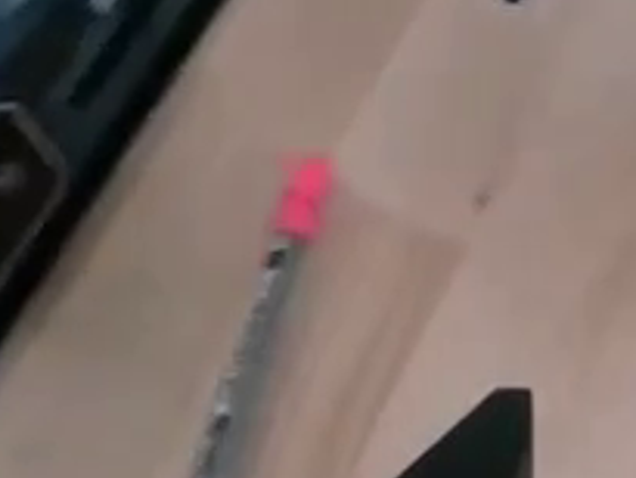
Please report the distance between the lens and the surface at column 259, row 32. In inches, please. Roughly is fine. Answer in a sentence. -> Looking through the camera, the surface at column 259, row 32 is about 12in away.
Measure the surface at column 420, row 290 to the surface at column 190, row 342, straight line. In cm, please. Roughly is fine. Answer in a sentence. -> The surface at column 190, row 342 lies at a distance from the surface at column 420, row 290 of about 6cm.
